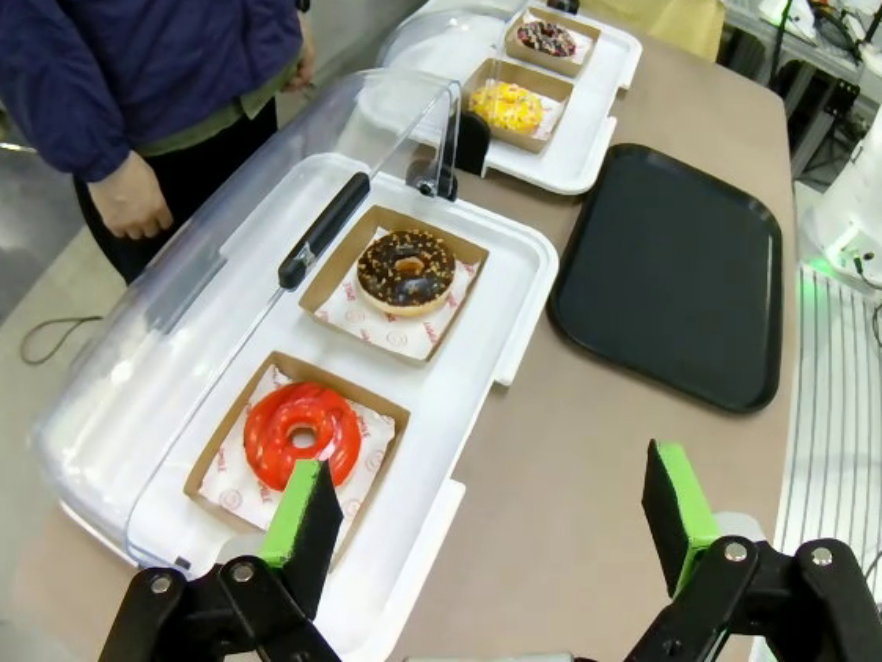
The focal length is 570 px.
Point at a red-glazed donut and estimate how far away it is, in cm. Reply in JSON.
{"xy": [297, 406], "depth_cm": 43.1}
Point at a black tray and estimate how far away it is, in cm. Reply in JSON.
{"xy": [668, 288], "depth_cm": 59.6}
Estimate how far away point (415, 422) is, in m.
0.472
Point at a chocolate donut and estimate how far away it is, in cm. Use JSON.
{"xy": [406, 268], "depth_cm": 53.6}
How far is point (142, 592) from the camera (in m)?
0.084
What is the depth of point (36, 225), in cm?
164.1
